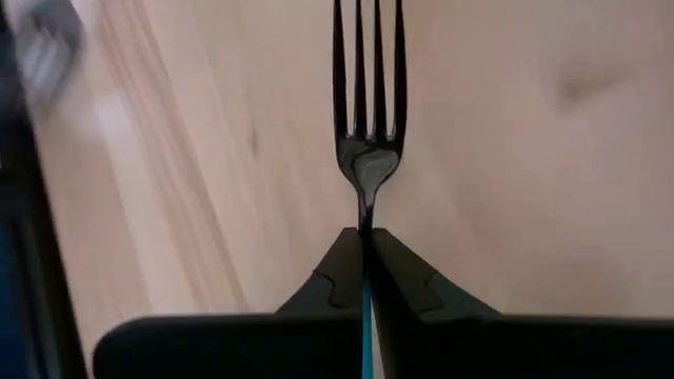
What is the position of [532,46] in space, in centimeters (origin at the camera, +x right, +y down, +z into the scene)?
(7.2, -5.2, 12.5)

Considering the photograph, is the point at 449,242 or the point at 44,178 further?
the point at 44,178

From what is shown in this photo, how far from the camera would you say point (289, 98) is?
0.494 ft

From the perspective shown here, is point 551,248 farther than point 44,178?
No

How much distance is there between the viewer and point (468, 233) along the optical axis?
0.407 ft

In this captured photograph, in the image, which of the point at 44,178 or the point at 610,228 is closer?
the point at 610,228

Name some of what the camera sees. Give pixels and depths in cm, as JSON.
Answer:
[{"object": "blue-handled fork", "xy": [371, 160], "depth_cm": 10.8}]

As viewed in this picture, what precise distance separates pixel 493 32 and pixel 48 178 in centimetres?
23.3

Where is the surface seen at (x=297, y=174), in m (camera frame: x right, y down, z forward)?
(-0.016, -0.006, 0.145)

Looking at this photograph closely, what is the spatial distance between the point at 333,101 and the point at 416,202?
54 millimetres

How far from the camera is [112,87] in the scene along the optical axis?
18.1 centimetres

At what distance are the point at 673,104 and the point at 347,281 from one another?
12.5 cm

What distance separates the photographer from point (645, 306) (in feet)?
0.351

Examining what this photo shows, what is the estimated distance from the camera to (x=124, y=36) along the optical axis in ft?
0.600

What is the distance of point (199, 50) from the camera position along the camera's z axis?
6.60 inches

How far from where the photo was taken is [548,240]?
11.7 centimetres

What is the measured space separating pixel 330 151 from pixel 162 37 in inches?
4.43

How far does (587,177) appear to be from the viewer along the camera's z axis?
115 mm
